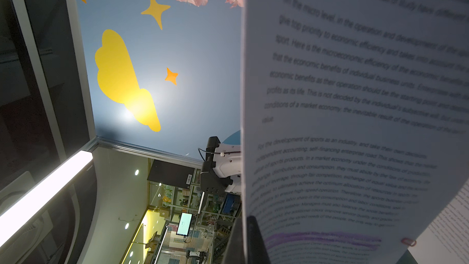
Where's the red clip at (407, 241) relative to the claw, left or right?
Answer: Right
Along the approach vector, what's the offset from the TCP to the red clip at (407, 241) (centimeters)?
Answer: 2.0 centimeters
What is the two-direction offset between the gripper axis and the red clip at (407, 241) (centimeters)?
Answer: Right by 12.4 centimeters / down by 4.1 centimeters
